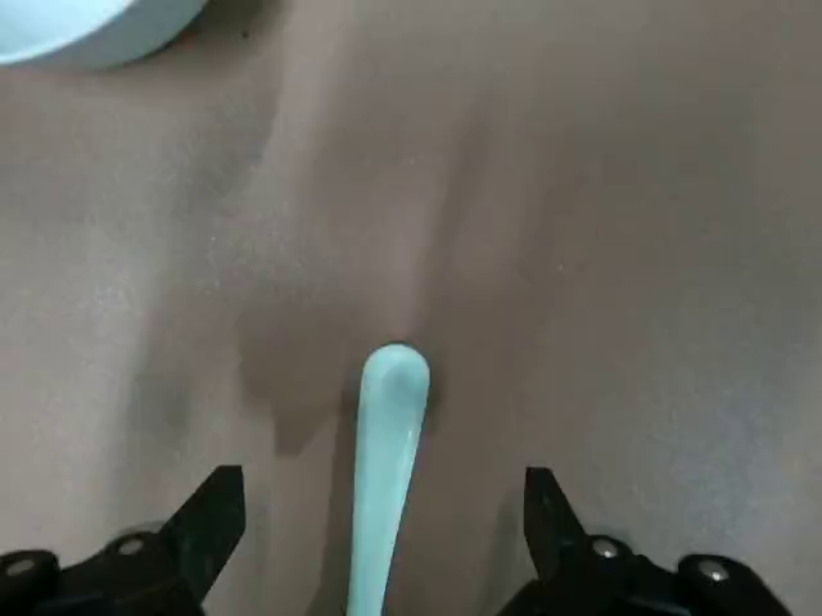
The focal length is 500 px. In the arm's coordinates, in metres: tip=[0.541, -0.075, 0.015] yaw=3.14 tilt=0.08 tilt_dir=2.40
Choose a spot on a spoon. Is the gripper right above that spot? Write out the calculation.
Spoon: at (387, 443)
Going straight down, the gripper lands at: (387, 459)
Offset right in the picture ≈ 0.000 m
Offset up in the picture ≈ 0.006 m
Picture right, in the arm's axes = (cos(yaw), sin(yaw)) = (cos(3.14), sin(3.14)) = (-1.000, 0.002)
Picture up, in the arm's axes = (-sin(yaw), cos(yaw)) = (-0.002, -1.000)
Move = offset right × picture right + offset up × picture up = 0.000 × (-1.000, 0.002) + 0.006 × (-0.002, -1.000) = (0.000, -0.006) m
Goal = tip + move = (0.541, -0.075) + (0.000, -0.006) = (0.541, -0.081) m
Length of the move = √(0.000² + (-0.006)²) = 0.006 m
Lined up (within 0.02 m)? 0.006 < 0.02, so yes
